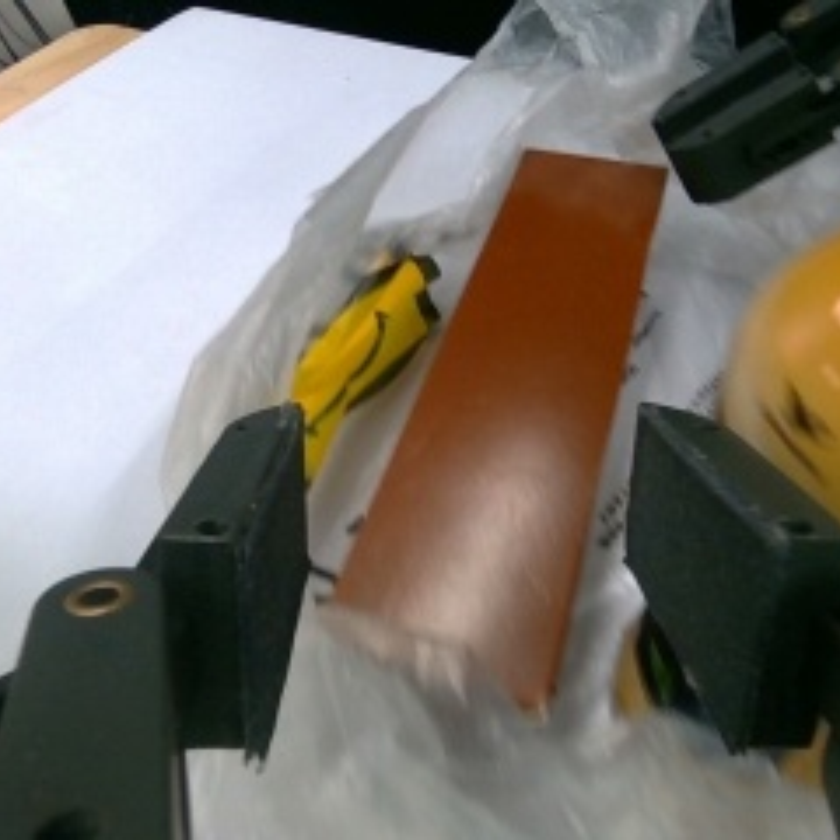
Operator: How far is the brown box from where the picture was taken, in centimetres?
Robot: roughly 18.2 cm
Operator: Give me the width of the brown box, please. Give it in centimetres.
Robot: roughly 4.6 cm
